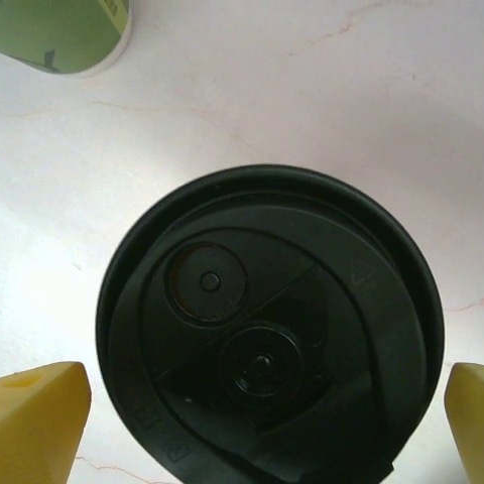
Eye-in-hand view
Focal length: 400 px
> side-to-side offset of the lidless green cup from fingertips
8.2 cm to the left.
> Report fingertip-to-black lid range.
1.7 cm.
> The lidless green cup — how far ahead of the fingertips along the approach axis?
10.2 cm.
